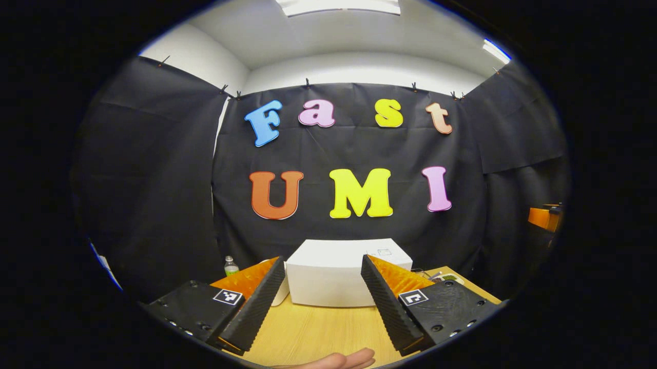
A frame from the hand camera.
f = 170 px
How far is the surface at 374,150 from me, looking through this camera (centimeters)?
Depth: 92.6 cm.
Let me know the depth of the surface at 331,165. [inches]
I'd estimate 36.9 in.
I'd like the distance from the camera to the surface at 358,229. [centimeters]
It's 88.0 cm away.
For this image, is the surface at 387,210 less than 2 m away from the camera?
yes
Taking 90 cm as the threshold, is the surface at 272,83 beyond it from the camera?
yes
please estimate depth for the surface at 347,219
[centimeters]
Its depth is about 89.4 cm.
